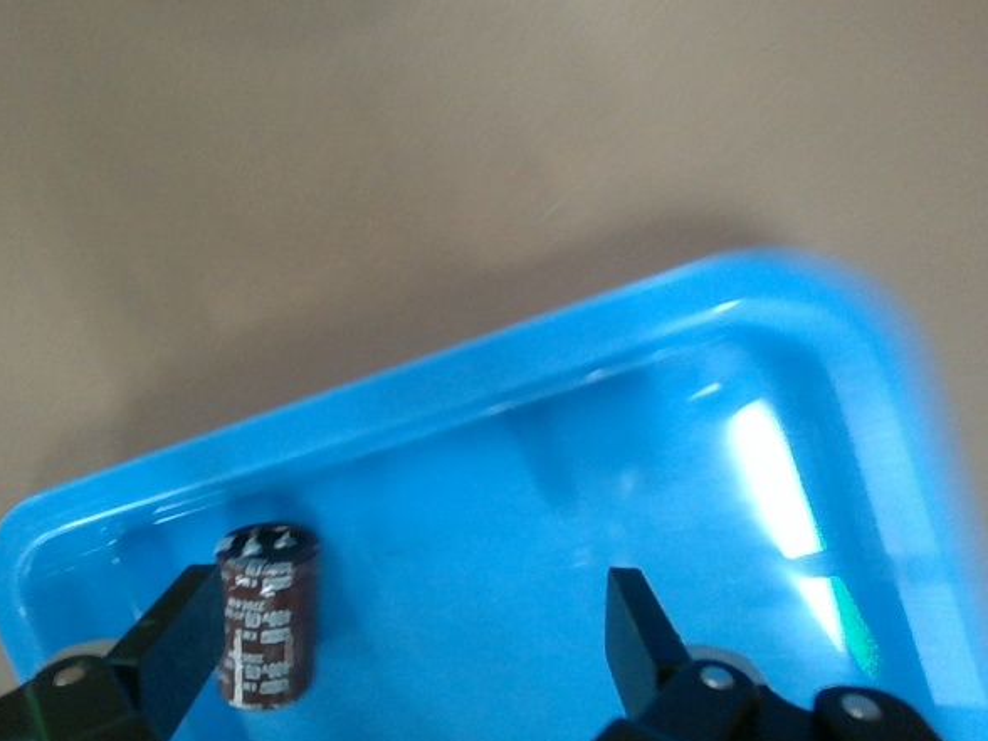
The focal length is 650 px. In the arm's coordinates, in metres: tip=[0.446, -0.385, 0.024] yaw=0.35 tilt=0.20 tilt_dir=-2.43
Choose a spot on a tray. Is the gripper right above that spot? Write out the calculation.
Tray: at (415, 392)
Where the gripper would land: (438, 552)
Gap right in the image ≈ 0.002 m
Gap up in the image ≈ 0.055 m
Image right, in the arm's axes = (cos(yaw), sin(yaw)) = (cos(0.35), sin(0.35)) = (0.939, 0.343)
Image up, in the arm's axes = (-sin(yaw), cos(yaw)) = (-0.343, 0.939)
Move = gap right × image right + gap up × image up = 0.002 × (0.939, 0.343) + 0.055 × (-0.343, 0.939) = (-0.017, 0.052) m
Goal = tip + move = (0.446, -0.385) + (-0.017, 0.052) = (0.429, -0.333) m
Length of the move = √((-0.017)² + 0.052²) = 0.055 m
Lined up (within 0.02 m)? 0.055 ≥ 0.02, so no
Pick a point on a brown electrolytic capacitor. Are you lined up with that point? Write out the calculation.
Brown electrolytic capacitor: at (266, 635)
Where the gripper would land: (438, 552)
Gap right in the image ≈ -0.045 m
Gap up in the image ≈ -0.018 m
Image right, in the arm's axes = (cos(yaw), sin(yaw)) = (cos(0.35), sin(0.35)) = (0.939, 0.343)
Image up, in the arm's axes = (-sin(yaw), cos(yaw)) = (-0.343, 0.939)
Move = gap right × image right + gap up × image up = -0.045 × (0.939, 0.343) + (-0.018) × (-0.343, 0.939) = (-0.036, -0.032) m
Goal = tip + move = (0.446, -0.385) + (-0.036, -0.032) = (0.410, -0.417) m
Length of the move = √((-0.036)² + (-0.032)²) = 0.048 m
Lined up (within 0.02 m)? 0.048 ≥ 0.02, so no
